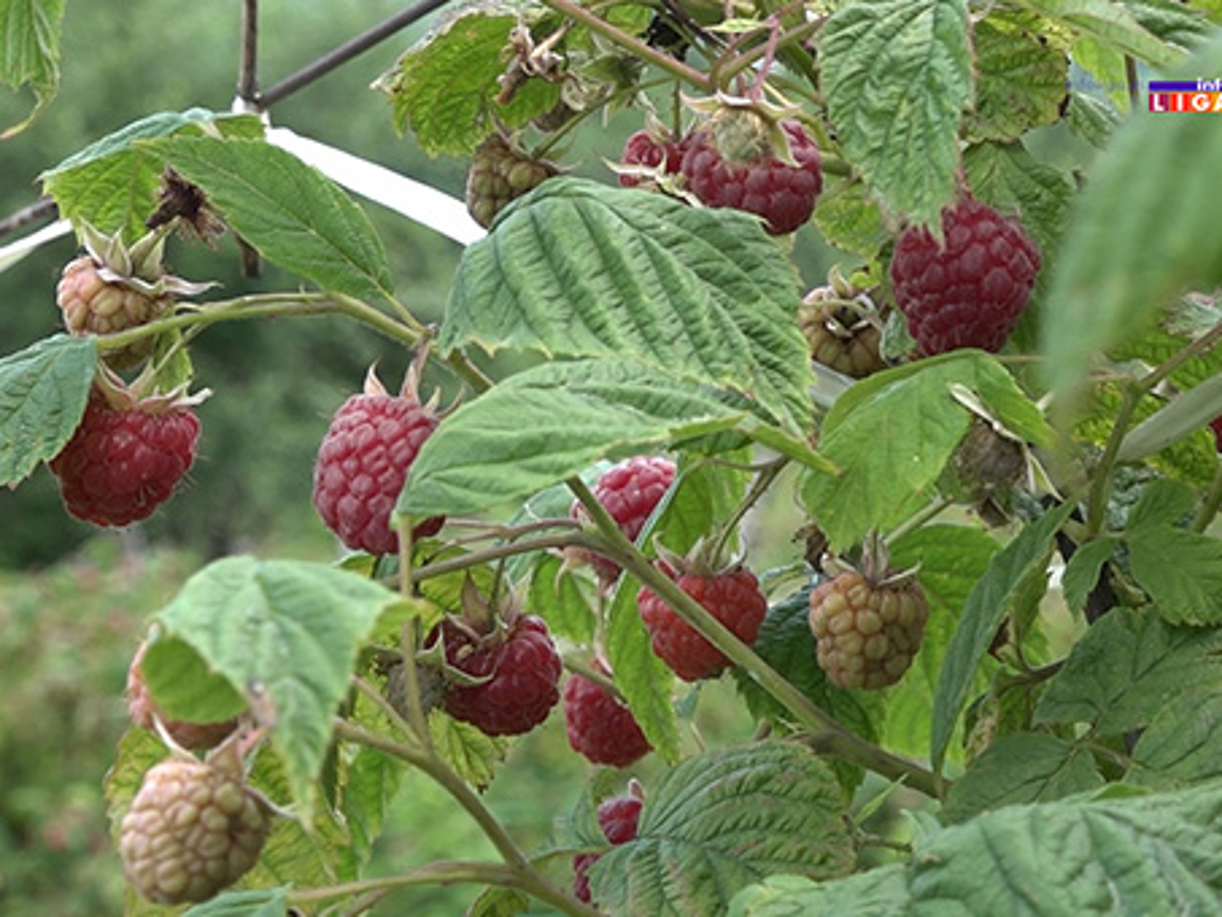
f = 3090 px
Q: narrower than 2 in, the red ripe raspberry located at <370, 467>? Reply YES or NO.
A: YES.
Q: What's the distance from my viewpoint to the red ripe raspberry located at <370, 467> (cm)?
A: 43.3 cm.
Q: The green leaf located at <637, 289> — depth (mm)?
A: 436 mm.
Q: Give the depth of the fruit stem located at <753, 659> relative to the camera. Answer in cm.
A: 47.4 cm.
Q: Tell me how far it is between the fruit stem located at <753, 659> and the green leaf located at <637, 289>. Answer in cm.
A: 6.9 cm.
